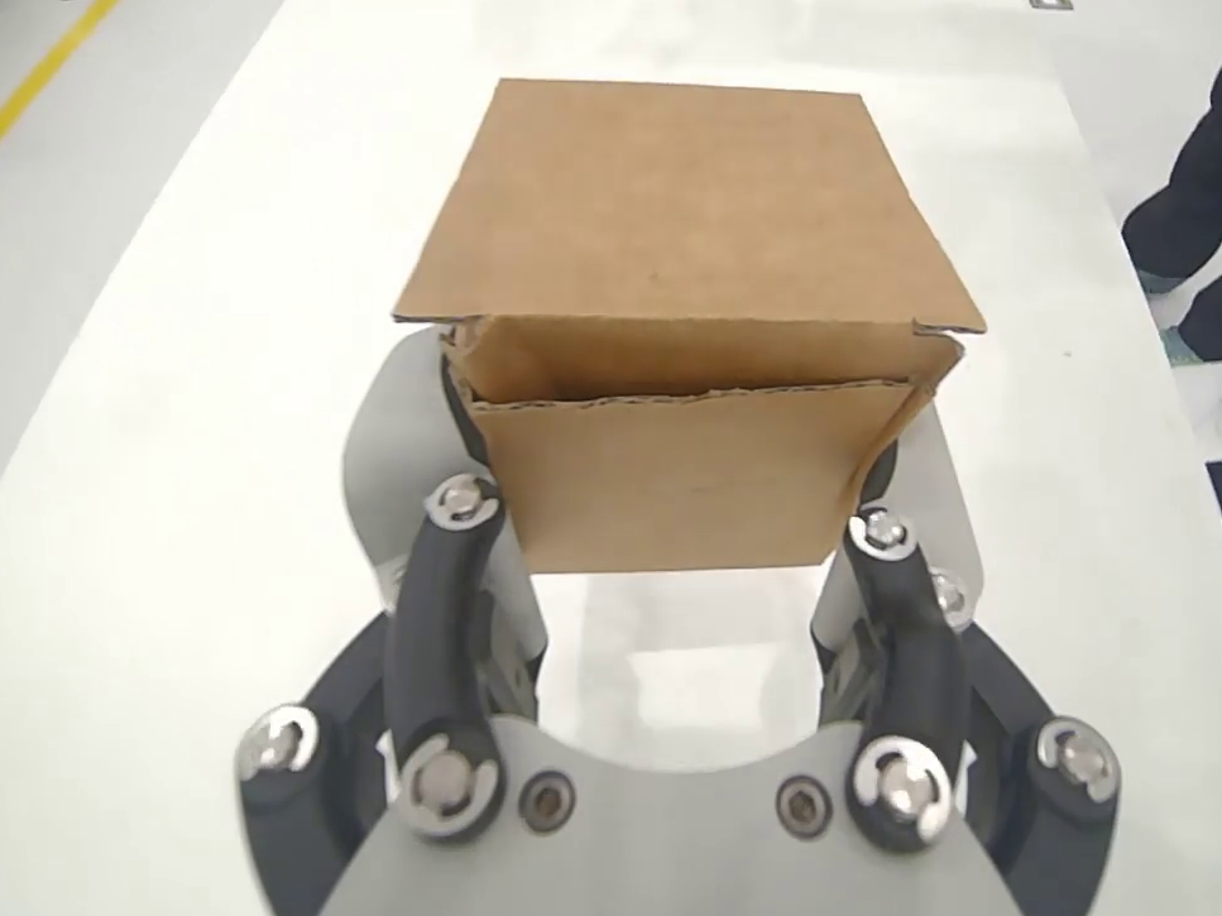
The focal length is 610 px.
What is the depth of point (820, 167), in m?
0.127
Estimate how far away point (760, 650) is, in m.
0.246
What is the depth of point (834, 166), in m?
0.128
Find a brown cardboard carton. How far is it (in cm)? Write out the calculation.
Position in the image: (698, 302)
Edge pixels: (451, 323), (951, 338)
Size in the image = √((951 - 451)² + (338 - 323)²) = 500 px
Actual size ≈ 8.1 cm
Depth = focal length × actual size / size in the image = 610 × 8.1 / 500 = 9.9 cm
